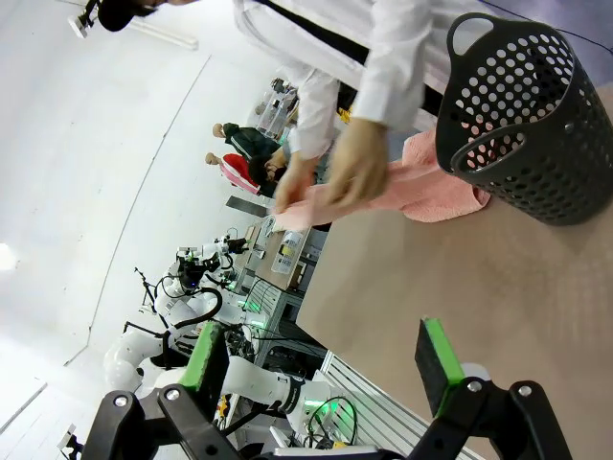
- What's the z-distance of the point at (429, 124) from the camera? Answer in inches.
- about 30.3 inches
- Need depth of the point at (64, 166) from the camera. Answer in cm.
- about 314.2 centimeters
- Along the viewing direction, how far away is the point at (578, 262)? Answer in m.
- about 0.366 meters
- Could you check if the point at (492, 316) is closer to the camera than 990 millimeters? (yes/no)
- yes
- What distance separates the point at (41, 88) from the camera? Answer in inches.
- about 114.4 inches
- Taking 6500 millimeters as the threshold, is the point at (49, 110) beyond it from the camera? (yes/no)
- no
